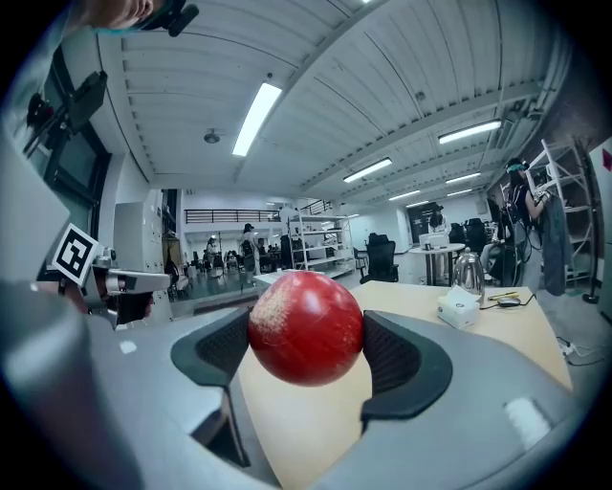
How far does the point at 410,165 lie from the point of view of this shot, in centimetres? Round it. Approx. 317 centimetres
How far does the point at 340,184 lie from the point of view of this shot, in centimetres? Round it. Approx. 427 centimetres
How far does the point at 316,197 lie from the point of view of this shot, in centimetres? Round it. Approx. 454 centimetres
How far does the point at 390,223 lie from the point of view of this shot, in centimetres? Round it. Approx. 486 centimetres
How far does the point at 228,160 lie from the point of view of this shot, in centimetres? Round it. Approx. 235 centimetres
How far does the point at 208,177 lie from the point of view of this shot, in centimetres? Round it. Approx. 275 centimetres
